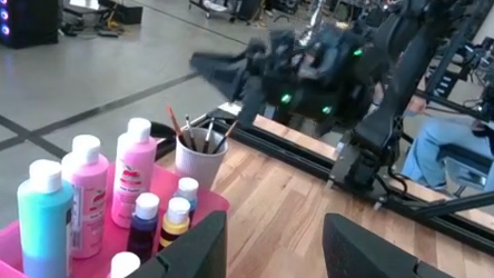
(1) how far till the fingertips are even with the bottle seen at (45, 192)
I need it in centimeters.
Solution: 22 cm
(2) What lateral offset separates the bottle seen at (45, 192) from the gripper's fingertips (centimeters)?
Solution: left 20 cm
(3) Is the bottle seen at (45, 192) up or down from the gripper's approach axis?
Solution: down
